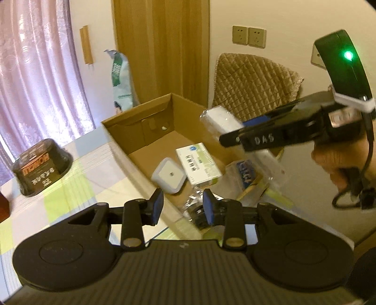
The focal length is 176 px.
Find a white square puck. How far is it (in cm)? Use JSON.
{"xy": [168, 175], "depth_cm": 35.5}
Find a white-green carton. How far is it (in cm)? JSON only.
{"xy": [198, 162], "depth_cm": 39.4}
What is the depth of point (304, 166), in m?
0.723
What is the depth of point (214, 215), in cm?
9.7
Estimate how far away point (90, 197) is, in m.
0.358
